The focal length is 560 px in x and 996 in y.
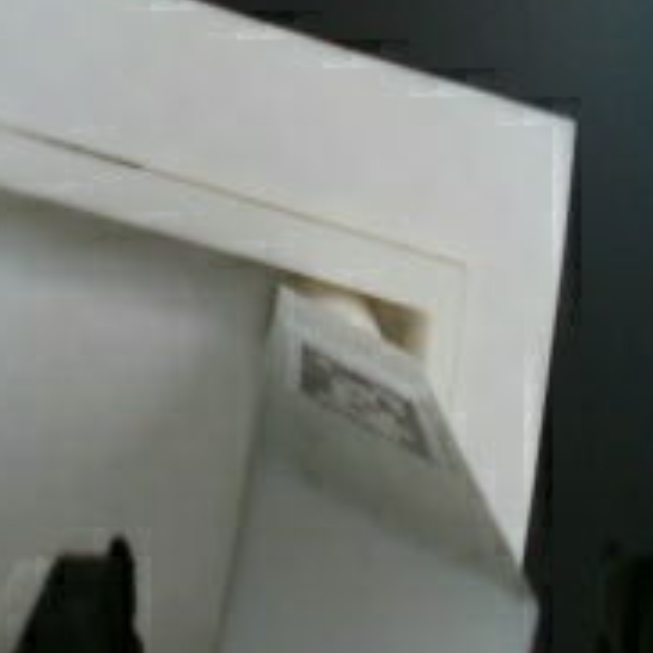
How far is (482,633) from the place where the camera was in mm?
61

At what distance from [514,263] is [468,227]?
0.44 inches

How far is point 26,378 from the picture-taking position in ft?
0.462

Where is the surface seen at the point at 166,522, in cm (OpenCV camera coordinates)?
(-4.1, 2.8, 14.7)

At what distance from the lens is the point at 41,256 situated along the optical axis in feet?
0.452

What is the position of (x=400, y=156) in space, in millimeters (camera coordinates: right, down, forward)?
(15, -20, 116)

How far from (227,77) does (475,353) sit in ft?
0.200

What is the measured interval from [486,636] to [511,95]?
10.3 cm

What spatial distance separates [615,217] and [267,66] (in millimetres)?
97

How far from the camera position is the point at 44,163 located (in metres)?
0.112

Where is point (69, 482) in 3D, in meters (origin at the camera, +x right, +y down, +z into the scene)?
(-0.065, 0.022, 0.144)

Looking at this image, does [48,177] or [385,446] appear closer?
[385,446]

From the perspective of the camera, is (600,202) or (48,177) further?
(600,202)

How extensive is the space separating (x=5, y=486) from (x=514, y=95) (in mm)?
140

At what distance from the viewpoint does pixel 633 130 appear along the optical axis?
0.148 meters

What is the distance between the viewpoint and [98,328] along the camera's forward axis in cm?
14.0

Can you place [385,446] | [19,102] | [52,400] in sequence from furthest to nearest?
[52,400], [19,102], [385,446]

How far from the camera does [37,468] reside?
14.3cm

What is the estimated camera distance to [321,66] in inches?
4.43

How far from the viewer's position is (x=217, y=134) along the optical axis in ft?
0.370

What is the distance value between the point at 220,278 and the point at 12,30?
5.3 cm

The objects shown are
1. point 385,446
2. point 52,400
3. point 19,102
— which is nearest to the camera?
point 385,446

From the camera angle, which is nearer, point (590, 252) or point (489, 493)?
point (489, 493)
